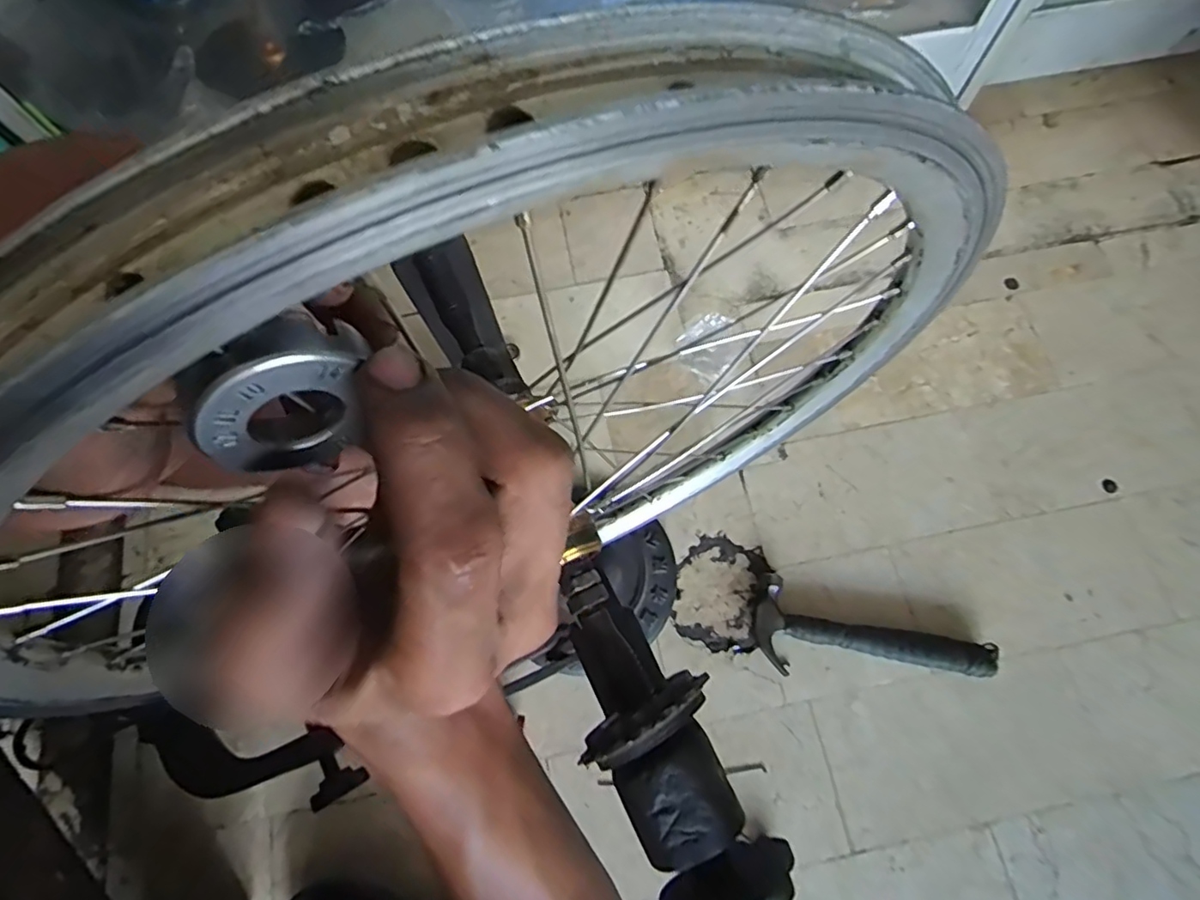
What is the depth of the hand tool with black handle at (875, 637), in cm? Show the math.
Edge pixels: (758, 598), (995, 674)
Actual size ≈ 28.8 cm
Size in pixels = √((995 − 758)² + (674 − 598)²) = 249 px
Focal length ≈ 610 px
Depth = focal length × actual size ÷ size in pixels = 610 × 28.8 ÷ 249 = 70.6 cm
